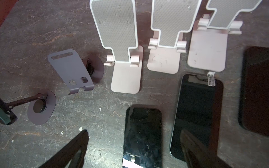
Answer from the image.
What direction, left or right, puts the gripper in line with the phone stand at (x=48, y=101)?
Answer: Left.
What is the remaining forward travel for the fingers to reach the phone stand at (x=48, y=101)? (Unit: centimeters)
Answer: Roughly 13.9 centimeters.
